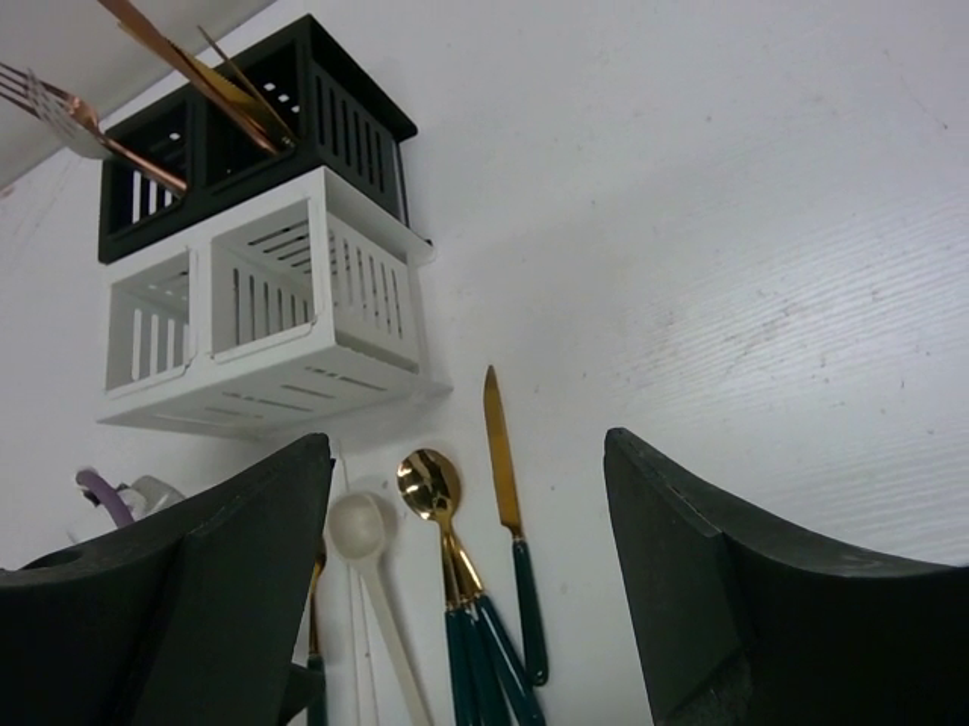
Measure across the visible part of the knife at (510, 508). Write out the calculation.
Real size: about 19.2 cm
Edge pixels: (487, 374), (540, 684)
Size in the image = sqrt((540 - 487)^2 + (684 - 374)^2) = 314 px
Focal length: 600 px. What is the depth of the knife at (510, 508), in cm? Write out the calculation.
Depth = focal length * real size / size in the image = 600 * 19.2 / 314 = 36.7 cm
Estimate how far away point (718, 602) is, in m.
0.075
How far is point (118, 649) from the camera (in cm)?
6.4
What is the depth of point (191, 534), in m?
0.085
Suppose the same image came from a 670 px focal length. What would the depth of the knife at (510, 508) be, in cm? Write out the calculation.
Depth = focal length * real size / size in the image = 670 * 19.2 / 314 = 41.0 cm
